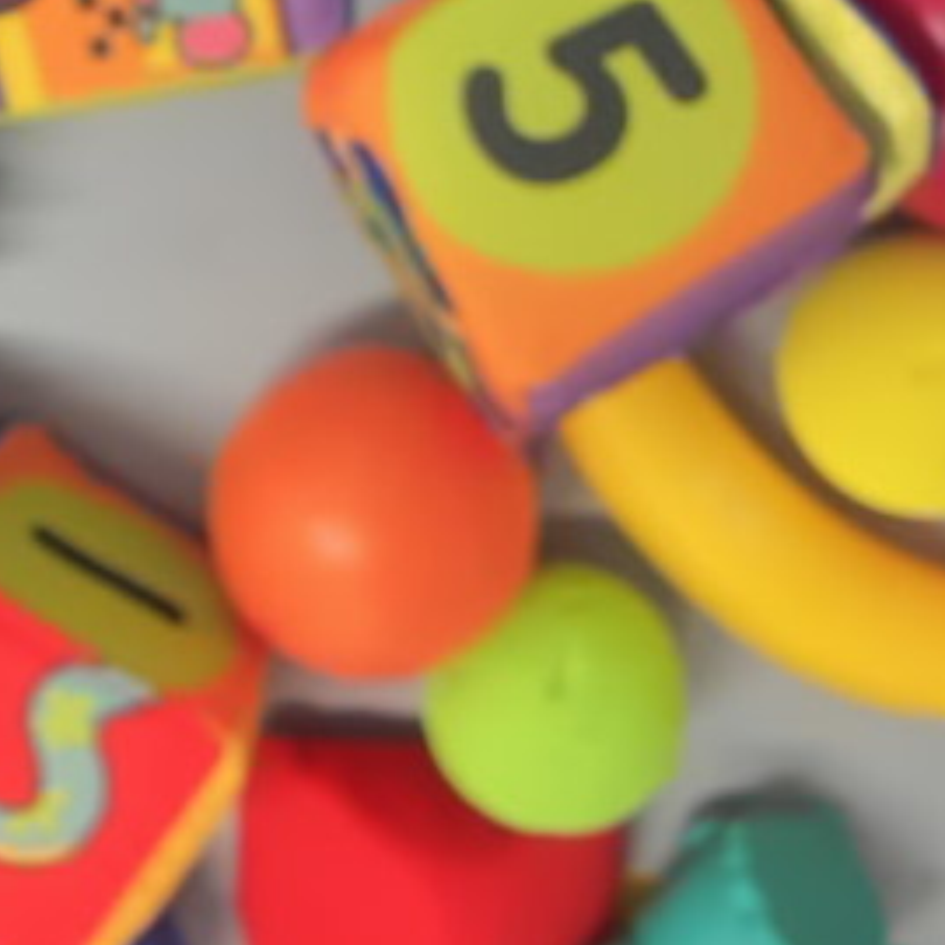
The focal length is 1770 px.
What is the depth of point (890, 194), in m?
0.33
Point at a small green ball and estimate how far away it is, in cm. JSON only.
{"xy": [572, 698], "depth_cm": 38.7}
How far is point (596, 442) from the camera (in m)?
0.39
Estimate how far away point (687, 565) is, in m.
0.40
